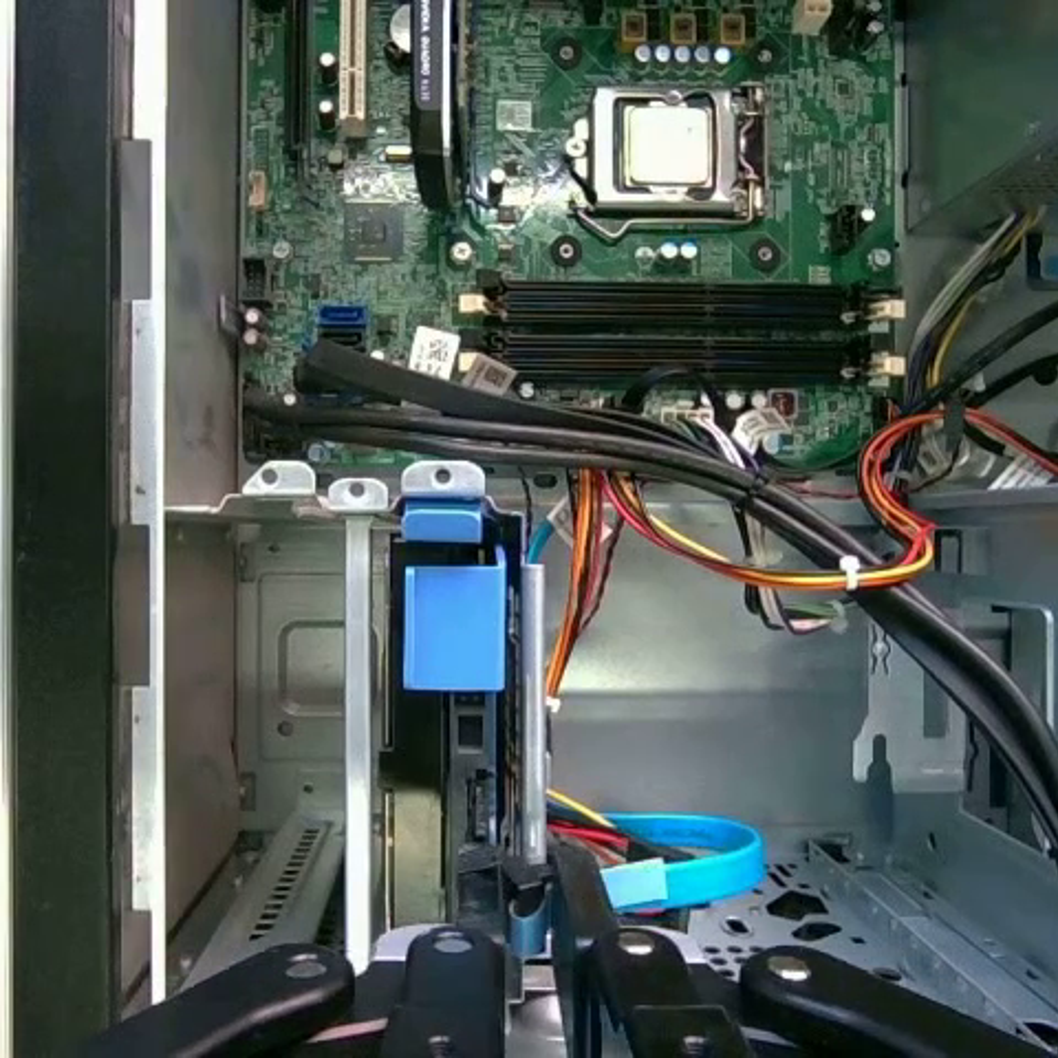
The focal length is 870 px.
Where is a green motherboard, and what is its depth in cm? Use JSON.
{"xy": [340, 230], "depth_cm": 32.2}
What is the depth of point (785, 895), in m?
0.302
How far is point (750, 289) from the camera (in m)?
0.321
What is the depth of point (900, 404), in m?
0.317
